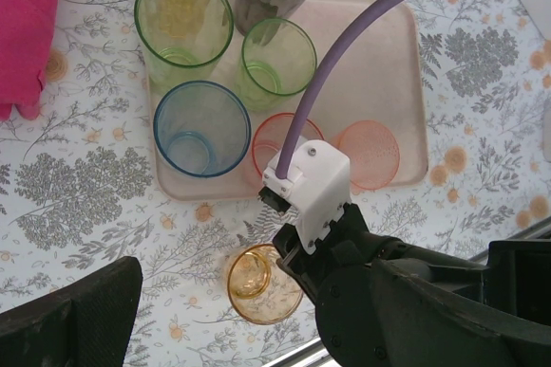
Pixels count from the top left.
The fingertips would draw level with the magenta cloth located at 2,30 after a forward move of 11 inches.
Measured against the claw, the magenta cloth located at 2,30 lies left.
